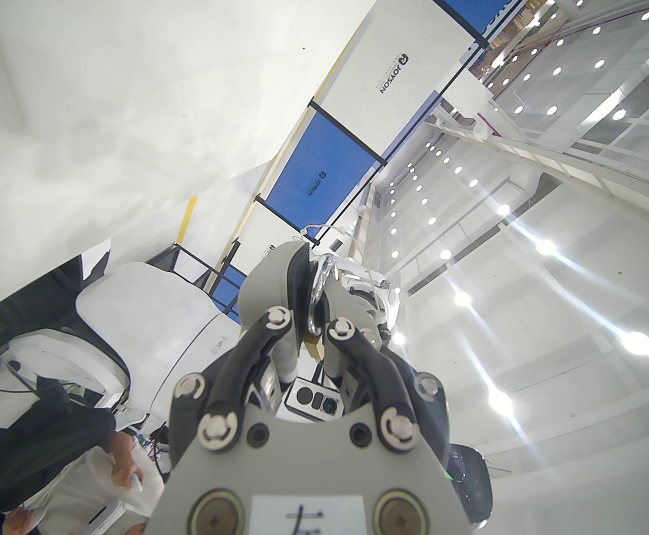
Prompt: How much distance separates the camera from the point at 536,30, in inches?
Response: The estimated depth of the point at 536,30 from the camera is 262.5 inches.

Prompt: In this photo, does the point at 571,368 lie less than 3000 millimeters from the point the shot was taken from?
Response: Nope

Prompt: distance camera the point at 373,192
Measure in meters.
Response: The distance between the lens and the point at 373,192 is 11.597 meters.

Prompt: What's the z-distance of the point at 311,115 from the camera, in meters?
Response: The camera is separated from the point at 311,115 by 2.921 meters.

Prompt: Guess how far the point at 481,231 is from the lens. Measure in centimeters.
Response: The point at 481,231 is at a depth of 768.5 centimeters.

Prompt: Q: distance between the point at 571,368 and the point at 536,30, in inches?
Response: As the crow flies, the point at 571,368 to the point at 536,30 is 400.1 inches.

